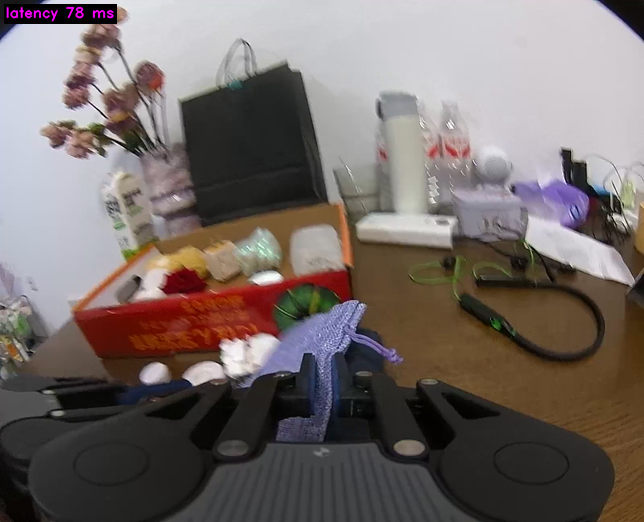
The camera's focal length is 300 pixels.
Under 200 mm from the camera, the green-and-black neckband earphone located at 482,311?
no
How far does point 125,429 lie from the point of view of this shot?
approximately 54 mm
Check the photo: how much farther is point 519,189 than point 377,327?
approximately 115 mm
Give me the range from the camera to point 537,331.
approximately 222 mm
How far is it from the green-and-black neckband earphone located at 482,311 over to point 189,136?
approximately 590 mm
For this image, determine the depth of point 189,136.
approximately 505 mm
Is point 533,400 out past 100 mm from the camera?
yes
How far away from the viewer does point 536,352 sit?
approximately 197 mm
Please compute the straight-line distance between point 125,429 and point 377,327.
approximately 245 mm
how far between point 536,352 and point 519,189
approximately 326 mm
